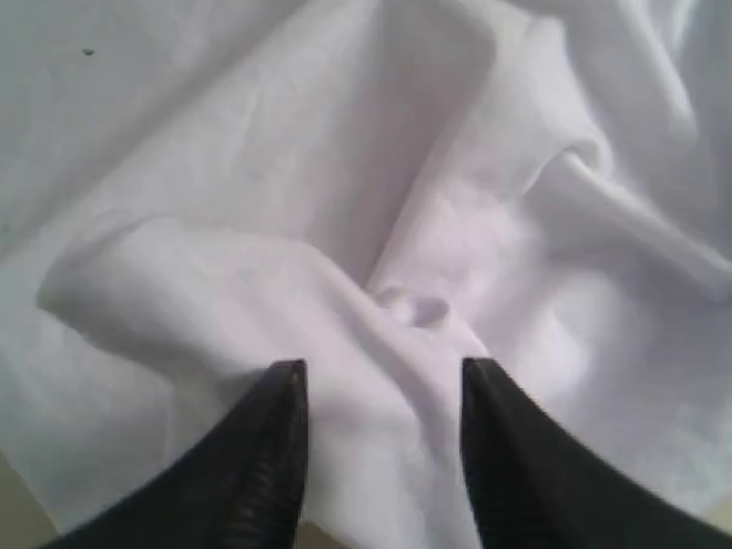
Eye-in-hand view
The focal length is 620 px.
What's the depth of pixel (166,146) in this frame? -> 0.204 meters
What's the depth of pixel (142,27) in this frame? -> 0.214 meters
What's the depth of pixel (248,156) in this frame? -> 0.209 meters
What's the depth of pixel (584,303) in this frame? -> 0.210 meters
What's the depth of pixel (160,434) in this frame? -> 0.196 meters
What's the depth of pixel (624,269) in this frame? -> 0.212 meters
